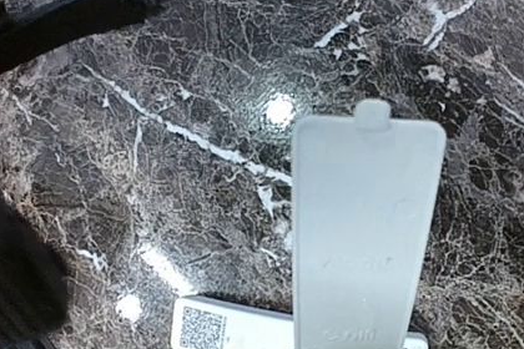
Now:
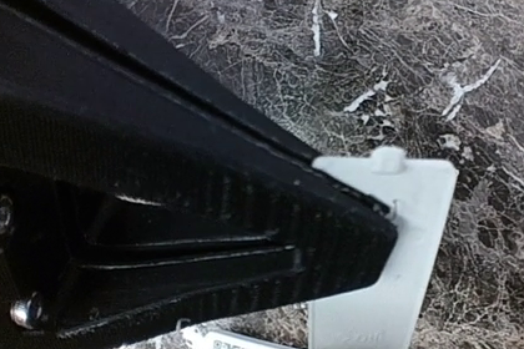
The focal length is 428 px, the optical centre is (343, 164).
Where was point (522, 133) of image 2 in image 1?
[514, 62]
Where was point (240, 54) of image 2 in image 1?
out of view
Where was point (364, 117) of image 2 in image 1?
[337, 52]
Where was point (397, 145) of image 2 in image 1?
[375, 84]
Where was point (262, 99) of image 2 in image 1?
[226, 41]
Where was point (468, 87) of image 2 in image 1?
[451, 14]
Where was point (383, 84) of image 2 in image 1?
[356, 15]
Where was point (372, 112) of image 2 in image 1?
[345, 46]
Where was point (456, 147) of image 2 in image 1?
[440, 79]
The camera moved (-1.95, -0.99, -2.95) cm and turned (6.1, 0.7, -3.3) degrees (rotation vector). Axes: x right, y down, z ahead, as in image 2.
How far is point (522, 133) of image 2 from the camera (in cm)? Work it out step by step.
Same point in image 1: (514, 62)
Lens distortion: too large to triangulate
Depth by eye ~ 29.5 cm
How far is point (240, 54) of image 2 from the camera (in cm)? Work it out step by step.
Same point in image 1: out of view, so can't triangulate
Depth by eye ~ 33.7 cm
